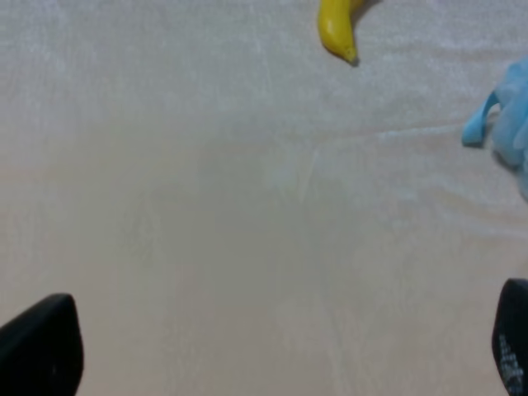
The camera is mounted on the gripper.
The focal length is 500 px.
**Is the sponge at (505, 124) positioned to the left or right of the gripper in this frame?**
right

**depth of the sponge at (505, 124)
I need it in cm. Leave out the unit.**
44.1

